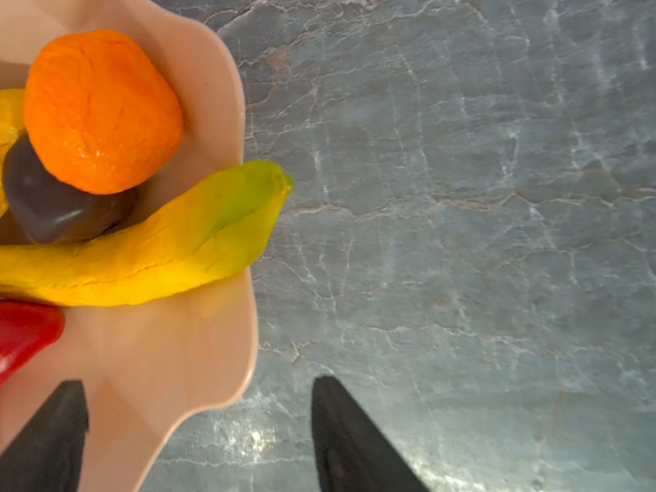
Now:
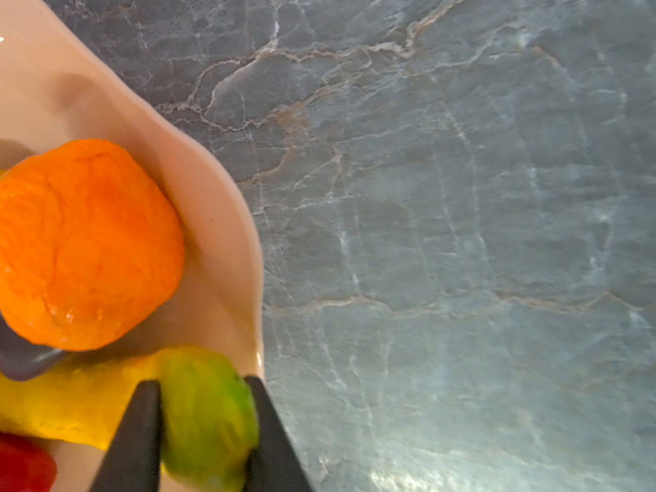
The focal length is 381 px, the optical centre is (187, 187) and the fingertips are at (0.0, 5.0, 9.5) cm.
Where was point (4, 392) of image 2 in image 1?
[21, 260]
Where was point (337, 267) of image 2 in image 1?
[311, 180]
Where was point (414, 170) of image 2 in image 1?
[374, 99]
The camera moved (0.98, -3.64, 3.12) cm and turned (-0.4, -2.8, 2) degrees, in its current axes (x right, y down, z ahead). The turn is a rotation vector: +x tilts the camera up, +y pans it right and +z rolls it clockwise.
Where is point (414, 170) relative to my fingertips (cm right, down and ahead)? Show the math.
Match in image 1: (374, 99)
Lens distortion: small
Without the rotation = (374, 99) rotated by (0.4, 2.8, -2) degrees = (395, 87)
Disparity in y = 87 - 170 = -83 px
Pixels from centre = 87 - 187 = -100 px
Depth = (focal length * move down - pixels from centre * move ahead) / disparity = (381 * (-3.64) - (-100) * 3.12) / (-83) = (-1386.84 - (-312)) / (-83) = -1074.84 / (-83) = 12.9 cm
Right of the camera = (x - centre x) * depth / focal length = (414 - 187) * 12.9 / 381 = 7.7 cm
Down from the camera = (y - centre y) * depth / focal length = (170 - 187) * 12.9 / 381 = -0.6 cm
From the fingertips = (right, down, depth) - fingertips = (7.7, -0.6, 12.9) - (0.0, 5.0, 9.5) = (7.7, -5.6, 3.4) cm
Between the fingers? no
